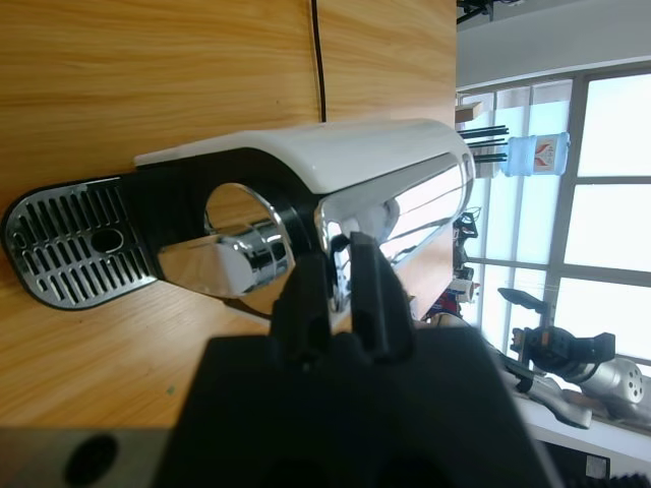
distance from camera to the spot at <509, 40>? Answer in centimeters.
The depth is 154.6 centimeters.
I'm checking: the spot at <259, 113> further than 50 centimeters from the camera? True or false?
False.
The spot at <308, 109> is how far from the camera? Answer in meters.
The spot at <308, 109> sits about 0.395 meters away.
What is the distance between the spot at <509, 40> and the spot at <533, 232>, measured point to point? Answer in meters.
I get 1.430 meters.
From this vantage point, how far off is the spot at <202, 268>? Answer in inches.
Roughly 5.3 inches from the viewpoint.
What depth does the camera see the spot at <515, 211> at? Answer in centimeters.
Maybe 242.0 centimeters.
